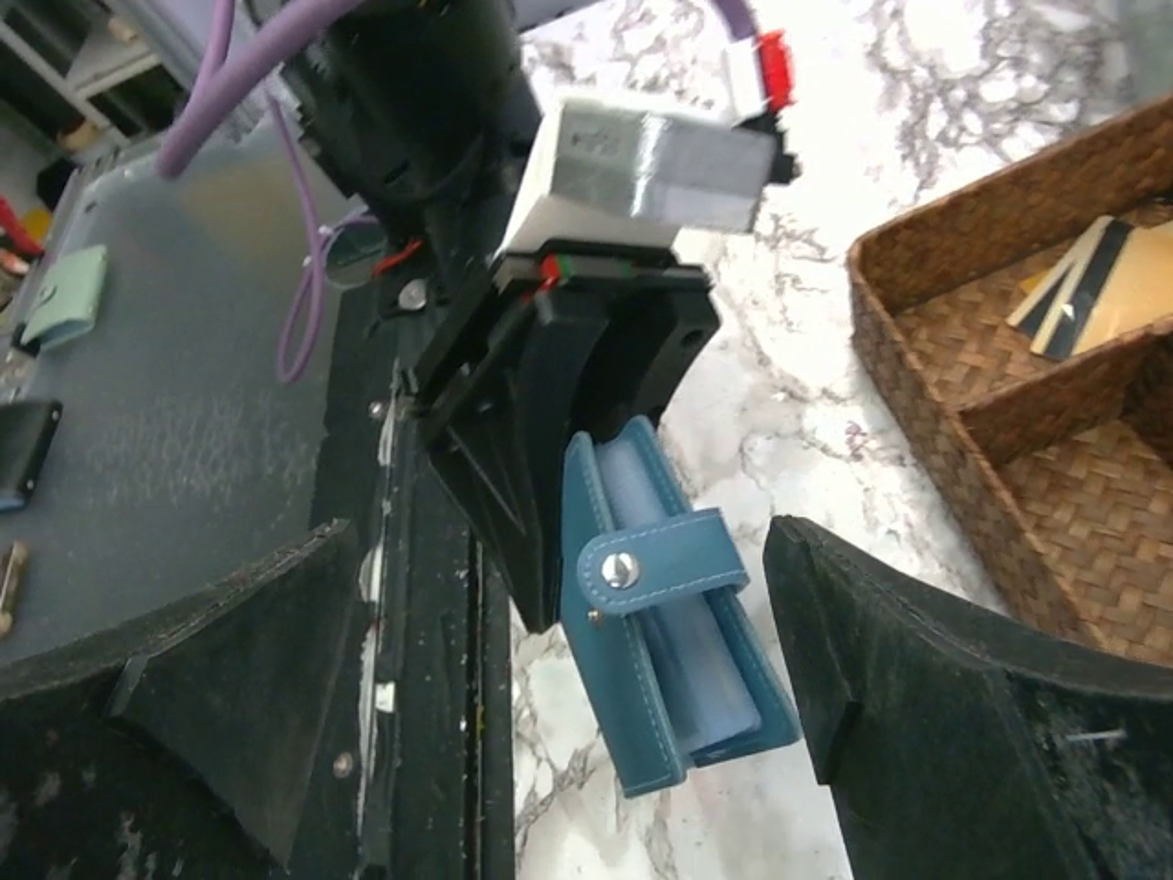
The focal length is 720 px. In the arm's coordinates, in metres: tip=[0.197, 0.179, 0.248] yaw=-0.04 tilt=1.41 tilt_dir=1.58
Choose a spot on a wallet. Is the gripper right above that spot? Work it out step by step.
Wallet: pixel (682, 686)
Where the gripper would land: (617, 595)
Error right in the picture ≈ 0.009 m
Error up in the picture ≈ -0.017 m
Picture right, in the arm's axes = (cos(yaw), sin(yaw)) = (cos(-0.04), sin(-0.04)) = (0.999, -0.040)
Picture up, in the arm's axes = (-sin(yaw), cos(yaw)) = (0.040, 0.999)
Move = error right × picture right + error up × picture up = 0.009 × (0.999, -0.040) + (-0.017) × (0.040, 0.999) = (0.008, -0.017) m
New position = tip + move = (0.197, 0.179) + (0.008, -0.017) = (0.205, 0.162) m
Distance to move = √(0.008² + (-0.017)²) = 0.019 m
Lined up (within 0.02 m)? 0.019 < 0.02, so yes
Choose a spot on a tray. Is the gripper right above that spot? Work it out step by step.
Tray: pixel (1049, 457)
Where the gripper would land: (617, 595)
Error right in the picture ≈ 0.167 m
Error up in the picture ≈ 0.112 m
Picture right, in the arm's axes = (cos(yaw), sin(yaw)) = (cos(-0.04), sin(-0.04)) = (0.999, -0.040)
Picture up, in the arm's axes = (-sin(yaw), cos(yaw)) = (0.040, 0.999)
Move = error right × picture right + error up × picture up = 0.167 × (0.999, -0.040) + 0.112 × (0.040, 0.999) = (0.171, 0.105) m
New position = tip + move = (0.197, 0.179) + (0.171, 0.105) = (0.368, 0.284) m
Distance to move = √(0.171² + 0.105²) = 0.201 m
Lined up (within 0.02 m)? 0.201 ≥ 0.02, so no
